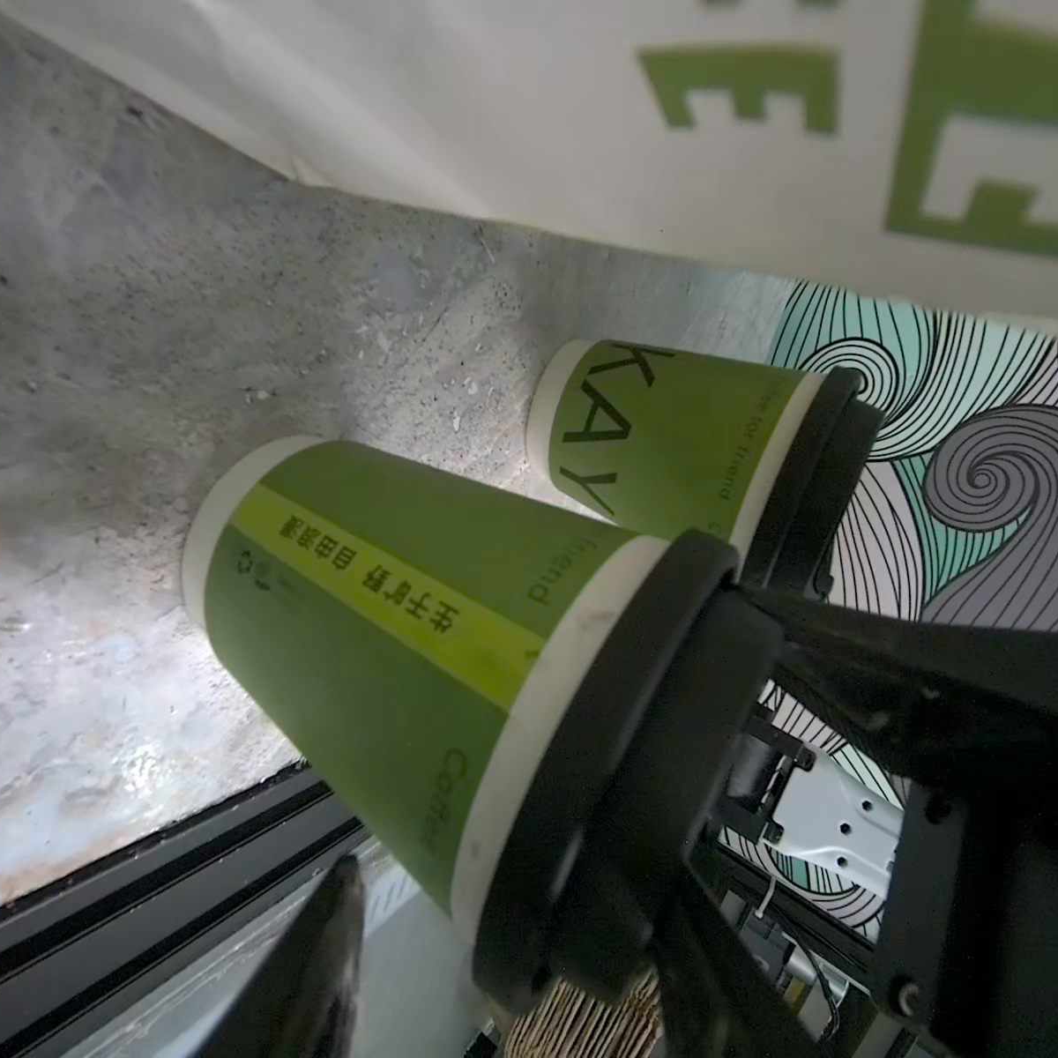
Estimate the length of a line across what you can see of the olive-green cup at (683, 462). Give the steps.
Physical span ≈ 12.2 cm
Edge pixels: (526, 442), (855, 484)
Apparent span = √((855 - 526)² + (484 - 442)²) = 332 px
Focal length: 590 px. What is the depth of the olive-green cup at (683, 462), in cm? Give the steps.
Distance from the camera = focal length · physical span / apparent span = 590 · 12.2 / 332 = 21.7 cm
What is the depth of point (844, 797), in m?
0.36
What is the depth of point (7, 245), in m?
0.09
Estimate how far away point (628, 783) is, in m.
0.08
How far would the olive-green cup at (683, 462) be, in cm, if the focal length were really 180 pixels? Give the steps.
Distance from the camera = focal length · physical span / apparent span = 180 · 12.2 / 332 = 6.6 cm
